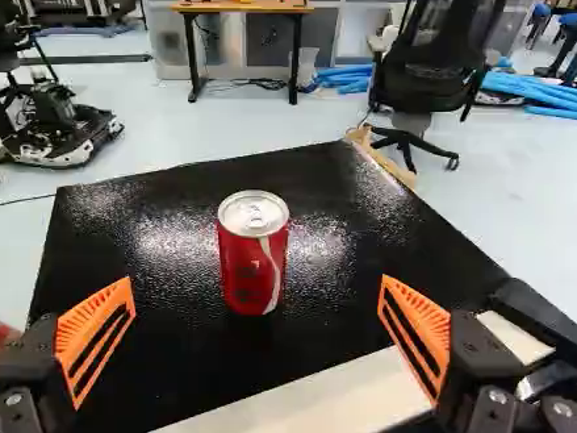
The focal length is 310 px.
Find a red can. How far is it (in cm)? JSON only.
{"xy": [254, 265], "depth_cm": 23.8}
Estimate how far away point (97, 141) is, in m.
2.029
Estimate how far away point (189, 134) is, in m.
2.239
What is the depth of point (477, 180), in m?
1.842
